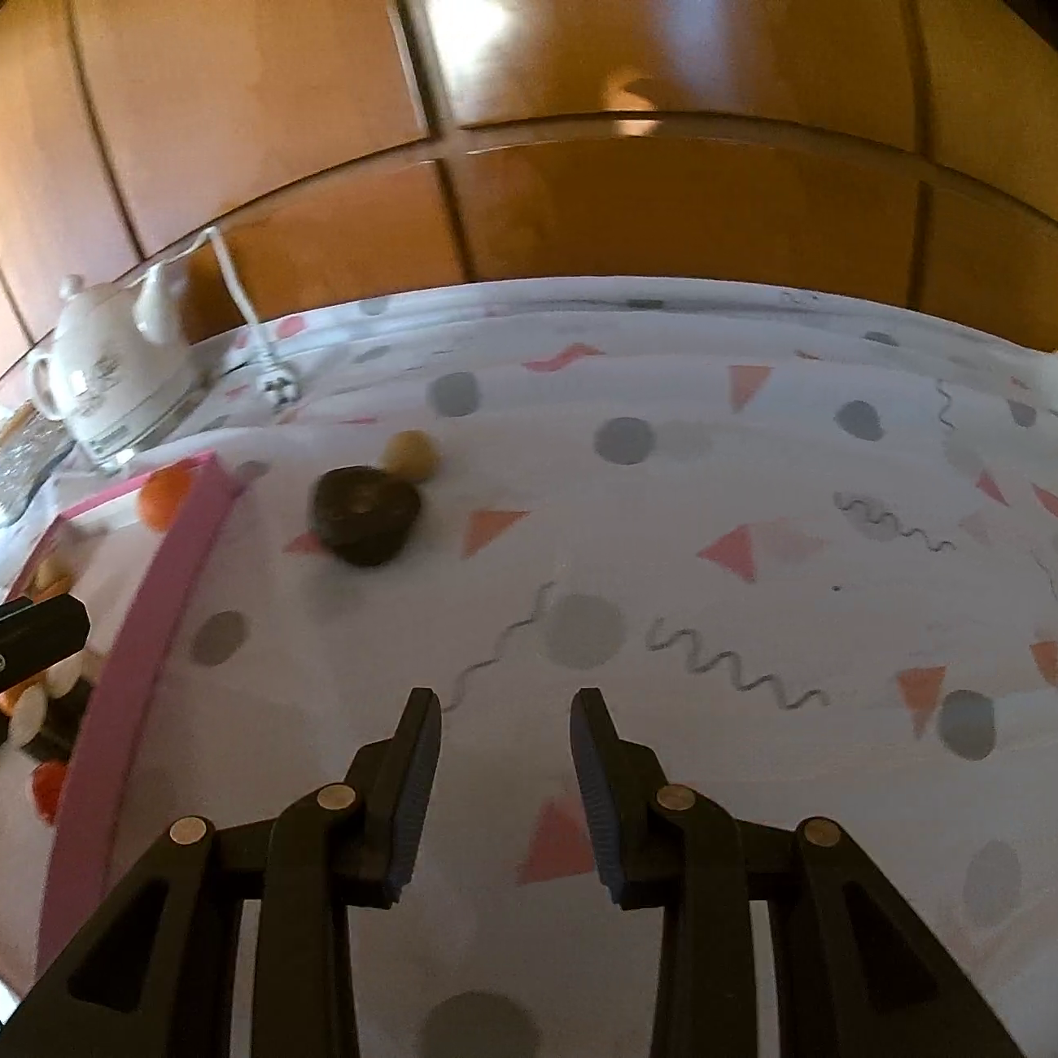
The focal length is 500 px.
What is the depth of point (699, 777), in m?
0.134
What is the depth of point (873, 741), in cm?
12.5
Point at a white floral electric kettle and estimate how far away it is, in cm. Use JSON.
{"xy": [119, 376], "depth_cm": 32.1}
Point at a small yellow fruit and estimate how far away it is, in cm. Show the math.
Pixel: (408, 453)
Endpoints: (385, 446), (438, 464)
Apparent span = √((438 - 385)² + (464 - 446)²) = 56 px
Physical span ≈ 2.8 cm
Distance = focal length · physical span / apparent span = 500 · 2.8 / 56 = 25.0 cm
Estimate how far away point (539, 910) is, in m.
0.115
